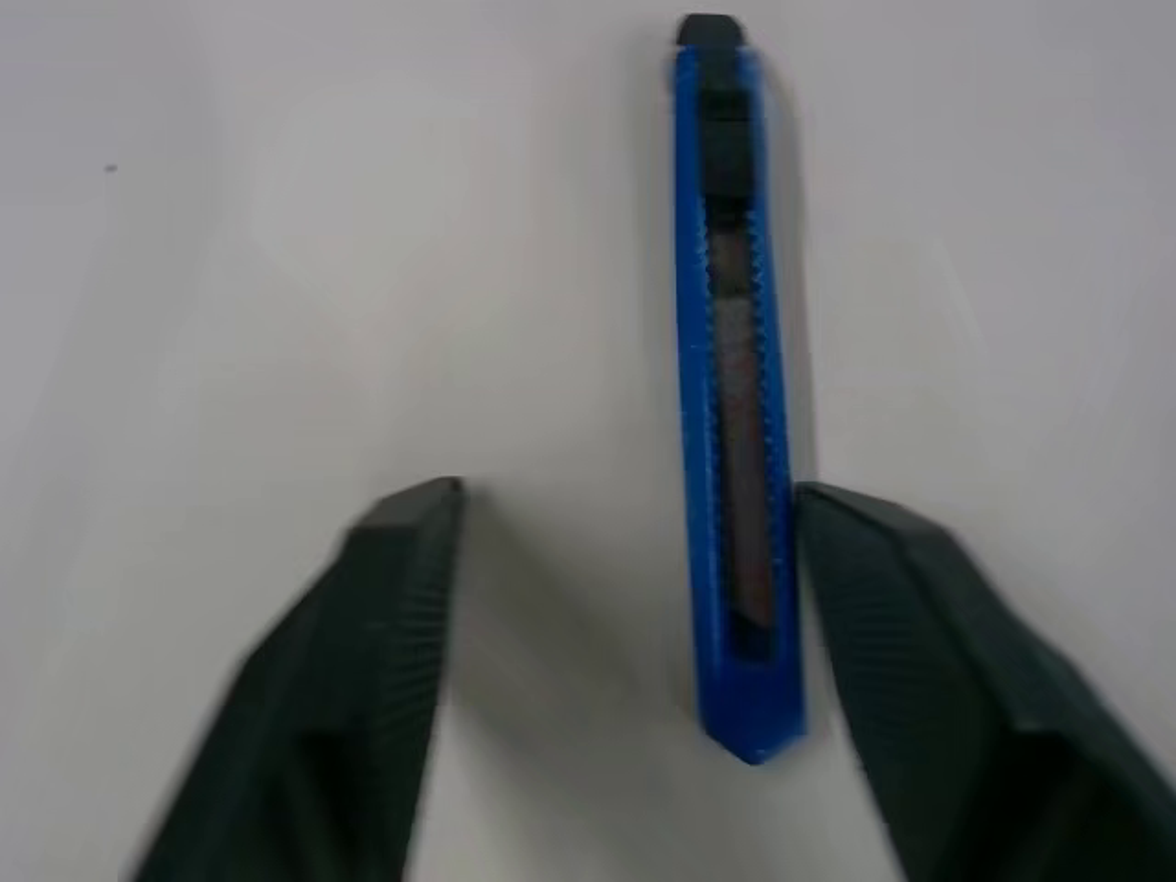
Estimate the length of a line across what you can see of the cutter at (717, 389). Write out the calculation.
Real size ≈ 1.4 cm
Opposite edges: (681, 391), (783, 386)
Size in the image = √((783 − 681)² + (391 − 386)²) = 102 px
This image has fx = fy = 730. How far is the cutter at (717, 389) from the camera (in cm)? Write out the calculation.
Depth = focal length × real size / size in the image = 730 × 1.4 / 102 = 10.0 cm
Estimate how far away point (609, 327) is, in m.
0.105
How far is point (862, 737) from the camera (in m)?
0.079
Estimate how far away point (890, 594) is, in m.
0.075
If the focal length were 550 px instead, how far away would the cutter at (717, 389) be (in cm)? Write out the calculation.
Depth = focal length × real size / size in the image = 550 × 1.4 / 102 = 7.5 cm
